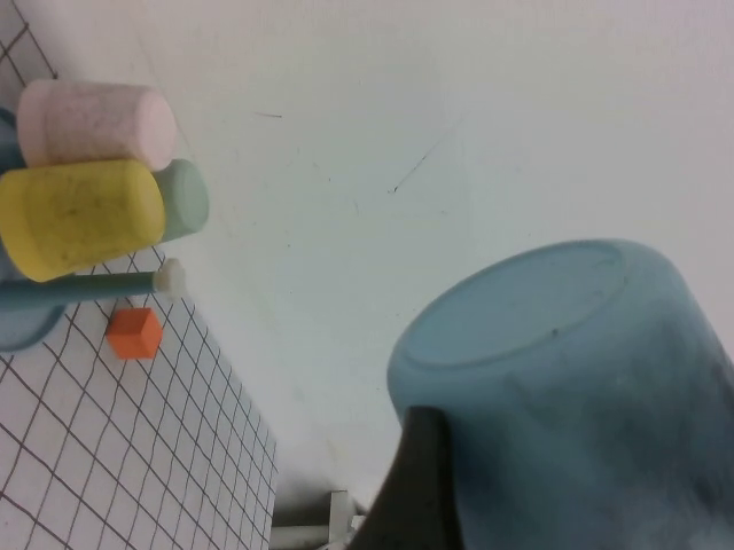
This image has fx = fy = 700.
**I'd like to know the width of the orange cube at (135, 332).**
Around 56 mm

**How far is the pink cup at (98, 120) to the pale green cup at (185, 201)?**
Around 90 mm

**Roughly how far is the cup stand at (23, 315) from the orange cube at (135, 332) in the actual scene?**
Around 131 mm

**What is the depth value of the pink cup at (98, 120)?**
Around 516 mm

